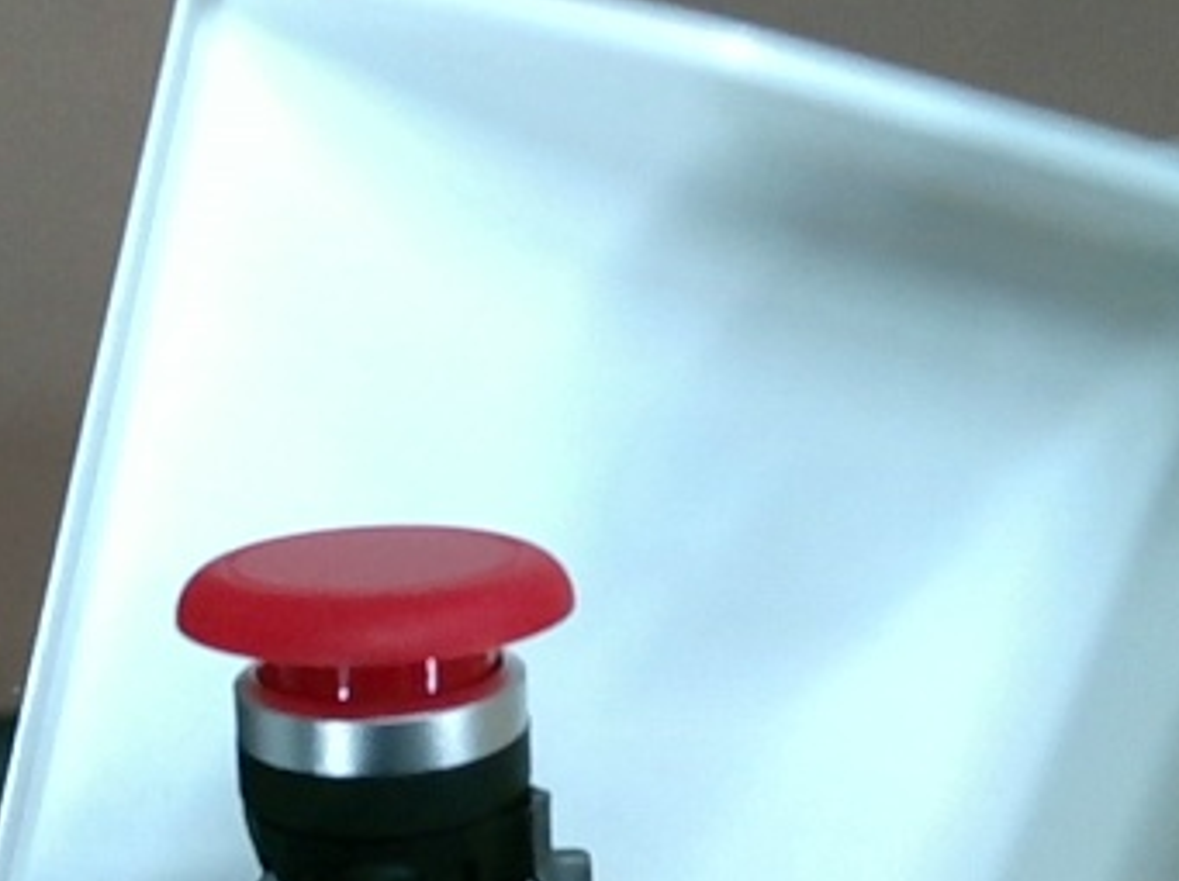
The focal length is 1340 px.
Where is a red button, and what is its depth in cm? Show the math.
Position in the image: (378, 599)
Edge pixels: (178, 620), (558, 620)
Span in pixels = 558 - 178 = 380 px
True span ≈ 3.7 cm
Depth = focal length × true span / span in pixels = 1340 × 3.7 / 380 = 13.0 cm
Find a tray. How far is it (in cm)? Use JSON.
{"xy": [831, 357], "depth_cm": 23.3}
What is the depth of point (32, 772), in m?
0.223
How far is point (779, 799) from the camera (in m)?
0.252
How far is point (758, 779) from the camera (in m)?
0.251
